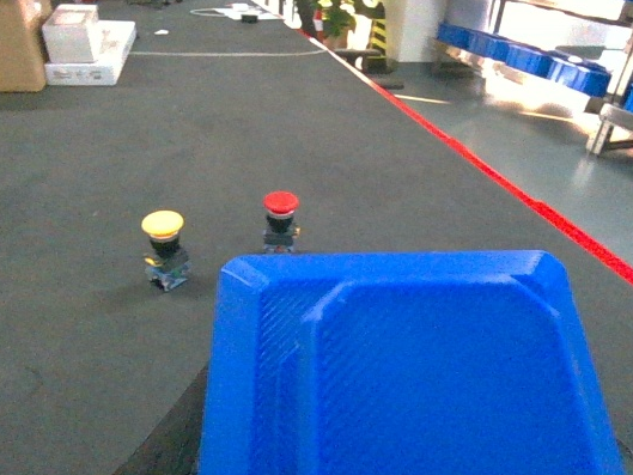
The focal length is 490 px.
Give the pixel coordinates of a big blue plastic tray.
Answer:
(415,393)

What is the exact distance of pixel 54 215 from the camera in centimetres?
62.9

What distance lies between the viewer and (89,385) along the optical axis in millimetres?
407

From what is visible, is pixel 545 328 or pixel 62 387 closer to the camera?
pixel 545 328

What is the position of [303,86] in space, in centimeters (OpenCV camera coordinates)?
(-3.2, -37.3, 119.6)

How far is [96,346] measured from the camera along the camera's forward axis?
0.443 m

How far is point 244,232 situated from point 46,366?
10.60 inches

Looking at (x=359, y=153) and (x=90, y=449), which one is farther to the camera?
(x=359, y=153)

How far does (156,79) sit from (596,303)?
1038mm

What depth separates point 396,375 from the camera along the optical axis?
0.061 meters

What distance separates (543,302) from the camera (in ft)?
0.208

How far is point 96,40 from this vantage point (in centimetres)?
112.1

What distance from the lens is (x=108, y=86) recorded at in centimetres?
109.6

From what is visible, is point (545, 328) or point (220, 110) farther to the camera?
point (220, 110)

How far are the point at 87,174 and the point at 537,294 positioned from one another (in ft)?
2.545

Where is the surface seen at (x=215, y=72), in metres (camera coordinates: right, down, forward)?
(-0.258, -0.426, 1.249)

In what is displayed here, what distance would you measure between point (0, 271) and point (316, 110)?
700 millimetres

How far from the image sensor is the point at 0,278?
518mm
